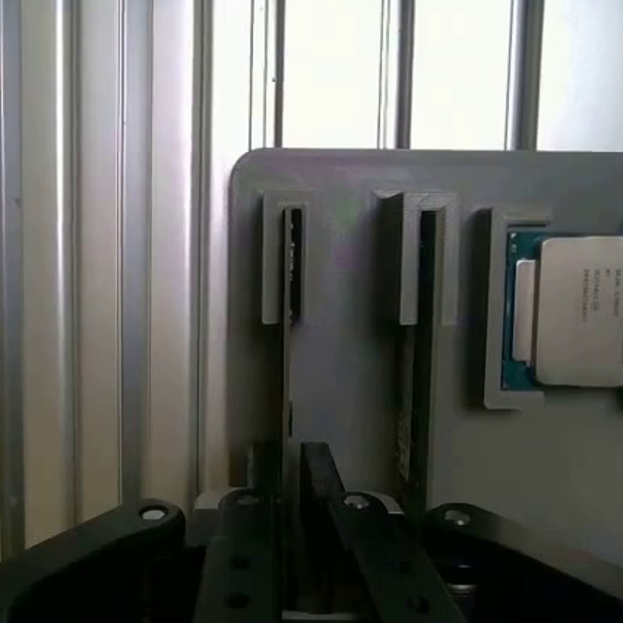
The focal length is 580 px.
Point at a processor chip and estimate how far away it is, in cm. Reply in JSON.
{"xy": [598, 309], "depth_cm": 15.9}
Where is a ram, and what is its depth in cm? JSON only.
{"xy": [290, 309], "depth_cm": 15.3}
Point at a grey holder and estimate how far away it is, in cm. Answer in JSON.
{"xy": [345, 309], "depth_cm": 17.4}
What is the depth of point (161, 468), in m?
0.183
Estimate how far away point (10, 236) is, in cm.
18.1
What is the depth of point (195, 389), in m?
0.182
